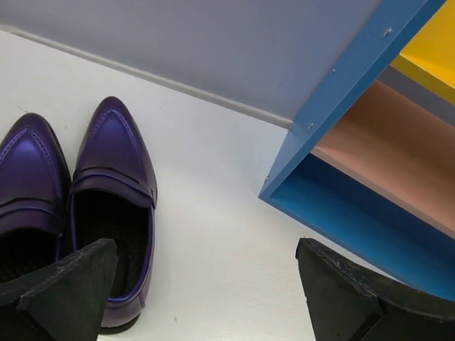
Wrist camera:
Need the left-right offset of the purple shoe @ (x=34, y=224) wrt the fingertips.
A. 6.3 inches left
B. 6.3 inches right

A

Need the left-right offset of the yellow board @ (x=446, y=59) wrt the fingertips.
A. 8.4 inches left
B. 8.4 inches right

B

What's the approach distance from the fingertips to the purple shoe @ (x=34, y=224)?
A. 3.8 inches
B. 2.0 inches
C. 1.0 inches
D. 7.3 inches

A

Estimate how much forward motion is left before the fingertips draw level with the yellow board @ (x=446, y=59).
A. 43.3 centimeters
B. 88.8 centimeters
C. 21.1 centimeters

C

